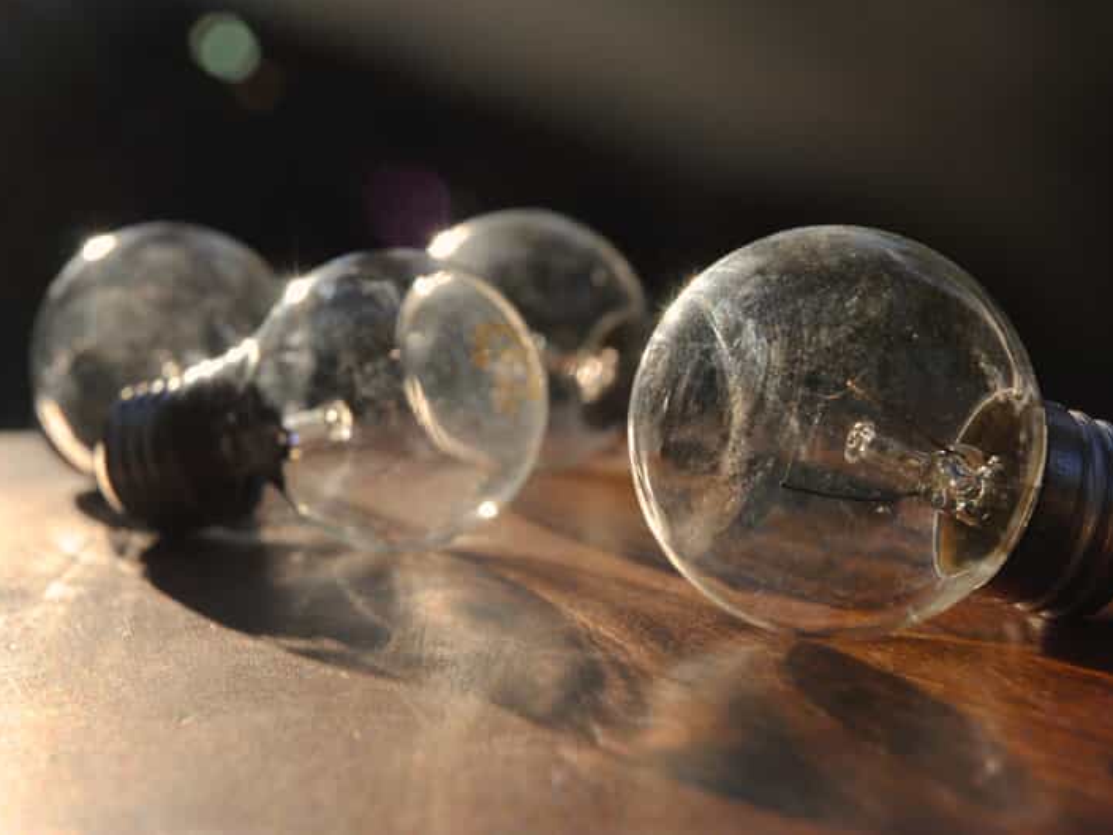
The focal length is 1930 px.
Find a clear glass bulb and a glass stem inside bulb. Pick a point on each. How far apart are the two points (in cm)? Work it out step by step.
Clear glass bulb: at (345, 411), depth: about 30.0 cm
Glass stem inside bulb: at (930, 473), depth: about 24.3 cm
Difference in the image plane: about 8.3 cm
Depth difference = 30.0 - 24.3 = 5.7 cm
Straight-line distance = sqrt(difference in the image plane^2 + depth difference^2) = sqrt(8.3^2 + 5.7^2) = 10.1 cm
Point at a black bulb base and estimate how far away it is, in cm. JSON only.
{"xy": [1086, 522], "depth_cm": 24.6}
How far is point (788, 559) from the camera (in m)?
0.239
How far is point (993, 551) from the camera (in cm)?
24.3
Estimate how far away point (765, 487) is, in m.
0.239
